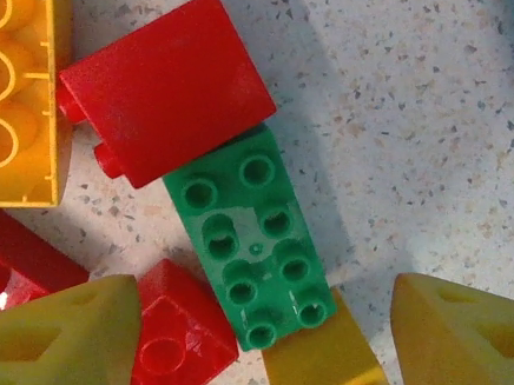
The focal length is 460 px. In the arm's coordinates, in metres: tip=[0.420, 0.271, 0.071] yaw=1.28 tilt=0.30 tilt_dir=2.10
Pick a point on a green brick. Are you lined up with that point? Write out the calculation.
Green brick: at (252, 252)
Spot straight below the gripper: (238, 223)
Error right in the picture ≈ 0.004 m
Error up in the picture ≈ -0.009 m
Picture right, in the arm's axes = (cos(yaw), sin(yaw)) = (cos(1.28), sin(1.28)) = (0.287, 0.958)
Picture up, in the arm's axes = (-sin(yaw), cos(yaw)) = (-0.958, 0.287)
Move = error right × picture right + error up × picture up = 0.004 × (0.287, 0.958) + (-0.009) × (-0.958, 0.287) = (0.010, 0.001) m
New position = tip + move = (0.420, 0.271) + (0.010, 0.001) = (0.430, 0.272) m
Distance to move = √(0.010² + 0.001²) = 0.010 m
Lined up (within 0.02 m)? 0.010 < 0.02, so yes
